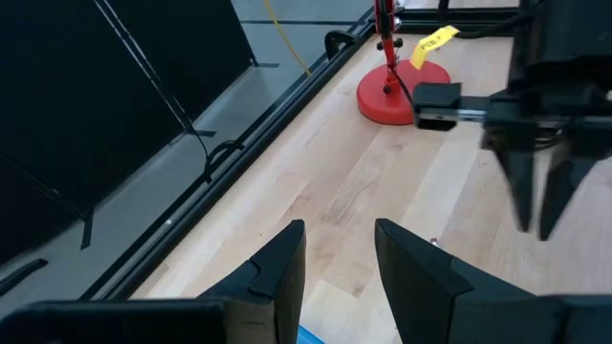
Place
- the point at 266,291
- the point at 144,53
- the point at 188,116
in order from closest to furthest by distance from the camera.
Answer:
the point at 266,291, the point at 144,53, the point at 188,116

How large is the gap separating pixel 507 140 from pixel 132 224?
2.00 m

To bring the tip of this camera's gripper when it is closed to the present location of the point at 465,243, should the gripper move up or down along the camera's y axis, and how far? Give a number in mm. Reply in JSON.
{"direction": "down", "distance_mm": 53}

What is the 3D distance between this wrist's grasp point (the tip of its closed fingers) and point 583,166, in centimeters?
19.0

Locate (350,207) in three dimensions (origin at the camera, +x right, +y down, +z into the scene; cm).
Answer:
(5.4, 4.2, 39.9)

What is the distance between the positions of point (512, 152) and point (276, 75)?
8.570 feet

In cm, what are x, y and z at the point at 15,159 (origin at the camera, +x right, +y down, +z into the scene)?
(-148.2, -8.3, 155.2)

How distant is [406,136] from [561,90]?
26.2 centimetres

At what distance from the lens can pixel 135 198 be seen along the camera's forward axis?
6.428 feet

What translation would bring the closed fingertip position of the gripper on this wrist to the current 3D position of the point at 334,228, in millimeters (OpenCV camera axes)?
(22, 47, 274)

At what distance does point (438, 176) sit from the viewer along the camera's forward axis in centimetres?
39.5

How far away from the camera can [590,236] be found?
0.983 ft

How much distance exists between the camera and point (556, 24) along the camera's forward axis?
16.5 cm

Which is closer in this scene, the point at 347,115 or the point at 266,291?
the point at 266,291

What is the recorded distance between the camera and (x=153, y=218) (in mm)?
1794

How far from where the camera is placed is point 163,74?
6.847ft

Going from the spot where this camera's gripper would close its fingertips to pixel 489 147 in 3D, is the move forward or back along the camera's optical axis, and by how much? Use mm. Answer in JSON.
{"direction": "forward", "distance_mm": 115}

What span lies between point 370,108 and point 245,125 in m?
1.86

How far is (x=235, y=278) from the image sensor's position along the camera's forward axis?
0.07 m

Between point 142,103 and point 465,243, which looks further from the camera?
point 142,103

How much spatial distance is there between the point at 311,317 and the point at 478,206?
22.4 cm

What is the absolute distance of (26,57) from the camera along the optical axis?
1491mm

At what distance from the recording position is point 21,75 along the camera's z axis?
4.898ft

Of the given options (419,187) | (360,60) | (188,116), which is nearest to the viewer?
(419,187)

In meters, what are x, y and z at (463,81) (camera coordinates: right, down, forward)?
(0.254, -0.154, 0.504)

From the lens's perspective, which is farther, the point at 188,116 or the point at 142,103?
the point at 188,116

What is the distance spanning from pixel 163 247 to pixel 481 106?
1.328ft
